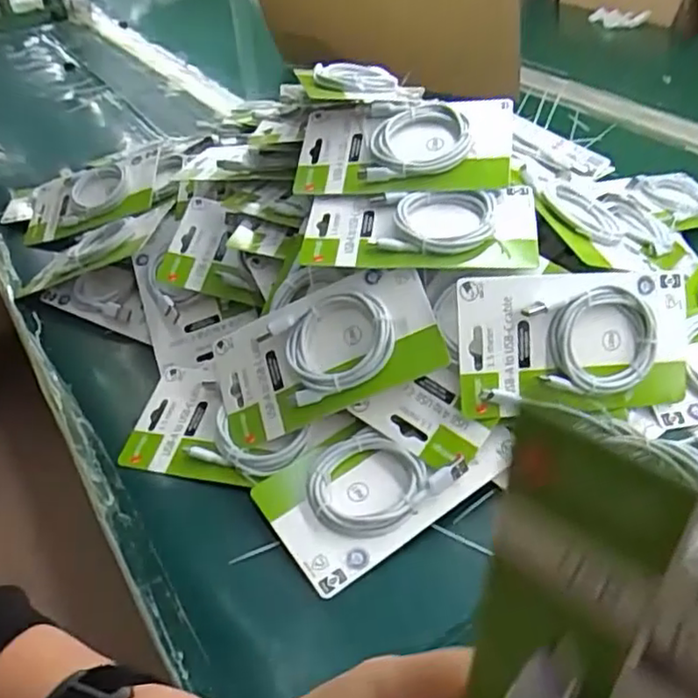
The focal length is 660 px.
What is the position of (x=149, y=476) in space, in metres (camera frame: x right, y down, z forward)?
(-0.153, 0.098, 0.508)

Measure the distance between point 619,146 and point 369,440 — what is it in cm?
61.7

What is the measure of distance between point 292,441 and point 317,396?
3.9 centimetres

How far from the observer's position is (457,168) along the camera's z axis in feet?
1.746

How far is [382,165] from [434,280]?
0.369 feet

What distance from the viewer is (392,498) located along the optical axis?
1.517ft

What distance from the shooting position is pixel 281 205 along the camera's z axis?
23.60 inches

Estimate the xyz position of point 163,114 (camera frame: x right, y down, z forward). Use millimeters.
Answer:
(-326, -413, 1161)

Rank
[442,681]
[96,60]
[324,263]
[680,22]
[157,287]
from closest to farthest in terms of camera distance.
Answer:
[442,681], [324,263], [157,287], [680,22], [96,60]

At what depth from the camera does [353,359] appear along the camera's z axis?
1.613 feet

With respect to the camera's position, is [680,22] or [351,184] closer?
[351,184]

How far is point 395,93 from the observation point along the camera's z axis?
600 millimetres

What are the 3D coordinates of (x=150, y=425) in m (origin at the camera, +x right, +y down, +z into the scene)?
(-0.163, 0.063, 0.543)

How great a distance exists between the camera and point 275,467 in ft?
1.592

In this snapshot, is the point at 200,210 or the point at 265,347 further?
the point at 200,210

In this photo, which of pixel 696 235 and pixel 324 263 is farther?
pixel 696 235

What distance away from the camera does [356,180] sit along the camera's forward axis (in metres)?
0.544

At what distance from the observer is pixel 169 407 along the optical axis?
0.550 m

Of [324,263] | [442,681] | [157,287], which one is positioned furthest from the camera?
[157,287]

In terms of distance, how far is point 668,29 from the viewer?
1.288 metres

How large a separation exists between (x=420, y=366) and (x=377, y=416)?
0.159ft

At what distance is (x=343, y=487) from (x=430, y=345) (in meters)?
0.119

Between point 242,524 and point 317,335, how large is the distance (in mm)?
152
